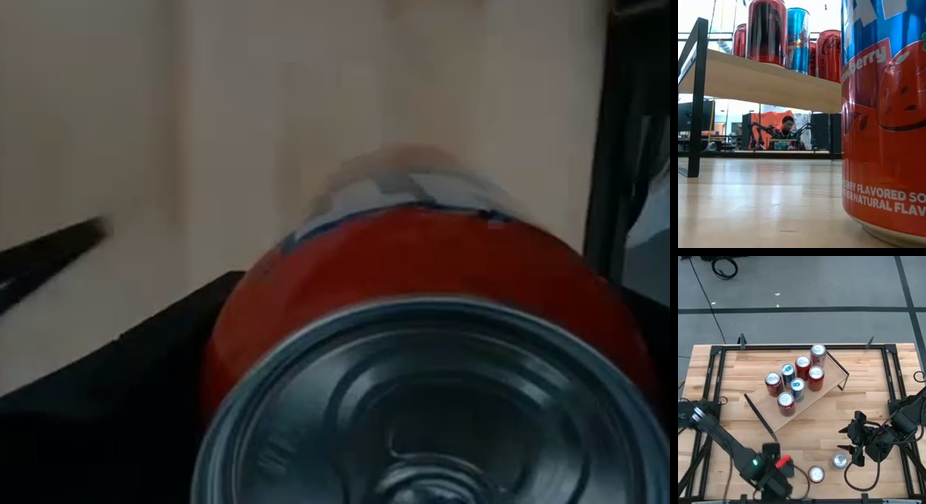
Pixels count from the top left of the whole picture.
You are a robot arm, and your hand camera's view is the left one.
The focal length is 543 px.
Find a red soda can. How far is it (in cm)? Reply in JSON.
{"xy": [430, 295], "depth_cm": 6.1}
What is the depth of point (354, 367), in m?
0.063
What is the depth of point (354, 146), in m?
0.252
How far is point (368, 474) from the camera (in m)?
0.066
